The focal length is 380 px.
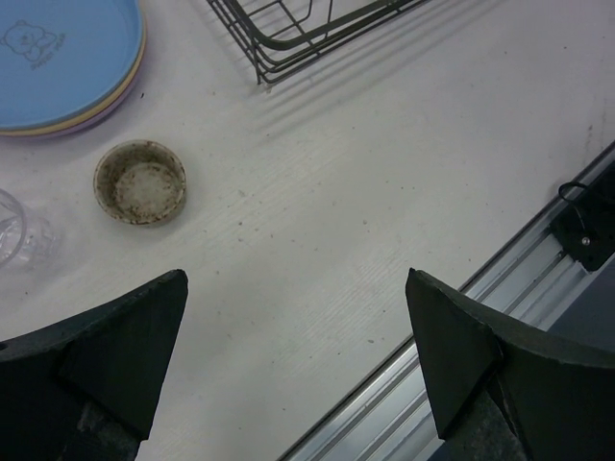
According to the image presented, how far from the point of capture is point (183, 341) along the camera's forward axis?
32.9 cm

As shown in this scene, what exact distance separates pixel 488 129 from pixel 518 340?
1.330 ft

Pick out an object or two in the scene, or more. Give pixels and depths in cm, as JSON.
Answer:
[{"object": "metal rail", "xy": [500, 289], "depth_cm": 39.3}, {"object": "olive mug", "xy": [140, 183], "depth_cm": 33.8}]

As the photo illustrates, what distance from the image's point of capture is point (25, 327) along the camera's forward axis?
1.007ft

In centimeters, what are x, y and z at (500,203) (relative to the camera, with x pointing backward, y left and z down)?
(-41.4, -20.7, -3.4)

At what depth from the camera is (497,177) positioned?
419mm

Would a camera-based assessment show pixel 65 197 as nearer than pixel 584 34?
Yes

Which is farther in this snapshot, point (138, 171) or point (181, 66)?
point (181, 66)

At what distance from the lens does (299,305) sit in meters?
0.354

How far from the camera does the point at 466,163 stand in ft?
1.358

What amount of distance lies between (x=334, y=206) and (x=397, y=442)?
0.757 feet

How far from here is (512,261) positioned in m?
0.403

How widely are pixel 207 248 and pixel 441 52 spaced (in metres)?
0.345

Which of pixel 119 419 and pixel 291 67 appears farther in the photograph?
pixel 291 67

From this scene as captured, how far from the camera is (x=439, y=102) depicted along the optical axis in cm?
42.0

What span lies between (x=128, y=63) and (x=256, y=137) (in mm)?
126

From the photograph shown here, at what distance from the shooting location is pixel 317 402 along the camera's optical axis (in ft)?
1.122

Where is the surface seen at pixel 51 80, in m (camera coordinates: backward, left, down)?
(-0.321, 0.228, -0.133)
